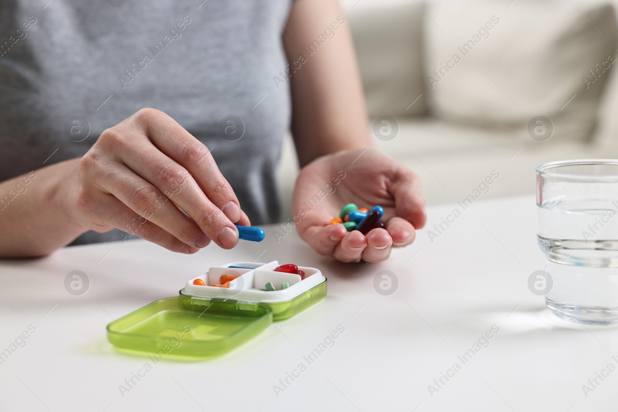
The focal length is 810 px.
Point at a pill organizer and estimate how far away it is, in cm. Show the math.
Pixel: (218, 311)
Edges: (111, 342), (326, 279)
Span in the image = sqrt((326 - 111)^2 + (342 - 279)^2) = 224 px
Actual span: about 12.0 cm
Distance = focal length * actual span / span in the image = 810 * 12.0 / 224 = 43.4 cm
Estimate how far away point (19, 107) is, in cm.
63.5
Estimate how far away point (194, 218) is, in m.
0.468
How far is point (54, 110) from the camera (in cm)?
64.2
